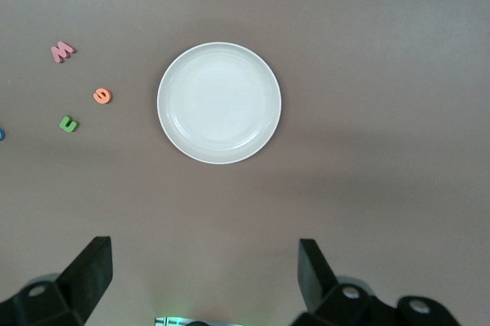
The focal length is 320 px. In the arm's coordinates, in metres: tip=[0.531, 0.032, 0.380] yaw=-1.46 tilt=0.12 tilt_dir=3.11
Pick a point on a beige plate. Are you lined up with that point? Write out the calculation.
Beige plate: pixel (219, 103)
Spot straight below the gripper: (223, 113)
Error right in the image ≈ -0.006 m
Error up in the image ≈ 0.016 m
Image right, in the arm's axes = (cos(yaw), sin(yaw)) = (cos(-1.46), sin(-1.46)) = (0.111, -0.994)
Image up, in the arm's axes = (-sin(yaw), cos(yaw)) = (0.994, 0.111)
Move = error right * image right + error up * image up = -0.006 * (0.111, -0.994) + 0.016 * (0.994, 0.111) = (0.015, 0.008) m
Target = tip + move = (0.531, 0.032) + (0.015, 0.008) = (0.546, 0.040) m
Distance to move = sqrt(0.015^2 + 0.008^2) = 0.017 m
Lined up (within 0.02 m)? 0.017 < 0.02, so yes
